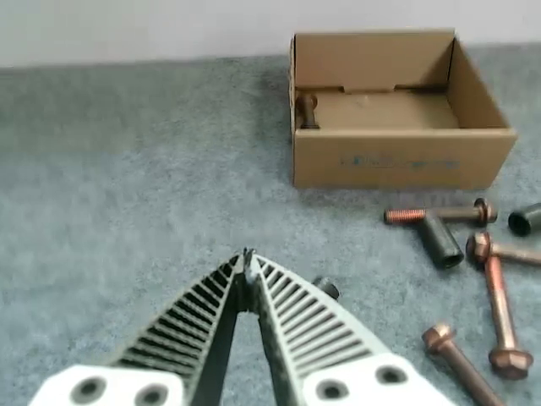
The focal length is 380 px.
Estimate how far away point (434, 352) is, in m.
0.210
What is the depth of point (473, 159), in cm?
27.2
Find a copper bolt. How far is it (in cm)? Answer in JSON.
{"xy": [482, 247], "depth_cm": 24.3}
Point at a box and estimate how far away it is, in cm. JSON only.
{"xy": [408, 117], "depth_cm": 35.4}
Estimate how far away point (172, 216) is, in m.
0.284
